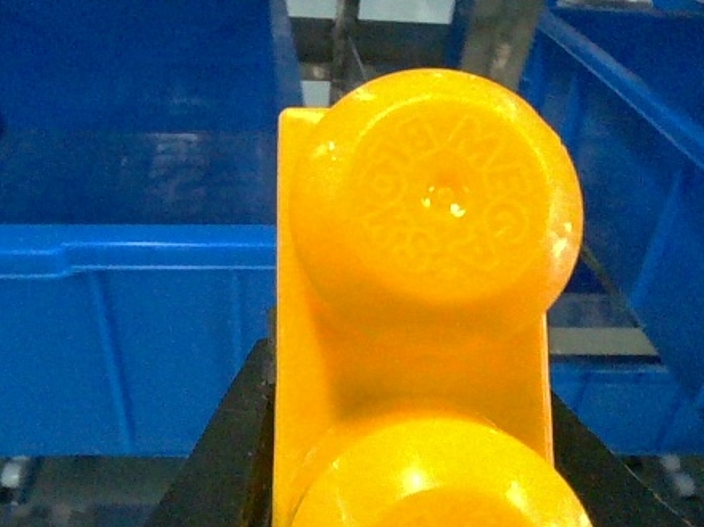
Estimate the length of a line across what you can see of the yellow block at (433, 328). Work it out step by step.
True size ≈ 3.0 cm
Edge pixels: (277, 328), (547, 328)
Size in pixels = 547 - 277 = 270 px
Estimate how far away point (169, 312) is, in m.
0.31
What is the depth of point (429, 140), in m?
0.06
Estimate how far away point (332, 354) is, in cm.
7.2
